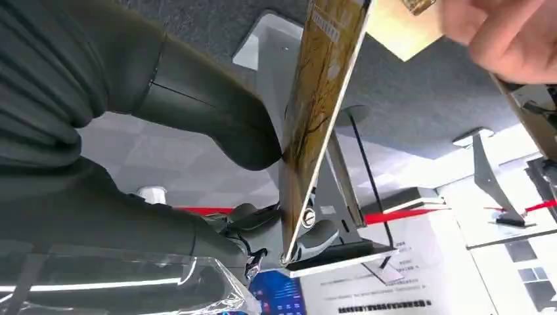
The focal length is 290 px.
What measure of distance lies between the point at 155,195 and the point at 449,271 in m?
4.28

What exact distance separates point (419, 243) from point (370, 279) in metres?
1.14

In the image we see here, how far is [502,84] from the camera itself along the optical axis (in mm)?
2057

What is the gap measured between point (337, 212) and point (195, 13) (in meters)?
0.96

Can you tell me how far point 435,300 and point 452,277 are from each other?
0.44 meters

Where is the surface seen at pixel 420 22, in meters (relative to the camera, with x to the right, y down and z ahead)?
(0.209, -0.202, 0.417)

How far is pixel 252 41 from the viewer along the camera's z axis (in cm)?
129.1

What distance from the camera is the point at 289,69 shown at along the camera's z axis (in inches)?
47.66

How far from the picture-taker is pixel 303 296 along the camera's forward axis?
6.06 meters

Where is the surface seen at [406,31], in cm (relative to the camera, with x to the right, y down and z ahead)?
(19.4, -19.4, 42.9)

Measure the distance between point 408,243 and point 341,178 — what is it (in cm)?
412.0

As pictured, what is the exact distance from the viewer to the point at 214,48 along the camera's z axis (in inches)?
52.15

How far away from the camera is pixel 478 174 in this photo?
9.475 ft

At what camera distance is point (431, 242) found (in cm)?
452.1

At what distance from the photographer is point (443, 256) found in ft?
14.32

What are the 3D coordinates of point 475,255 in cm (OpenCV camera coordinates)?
(339.2, 166.3, 484.8)

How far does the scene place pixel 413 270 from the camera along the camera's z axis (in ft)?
15.17
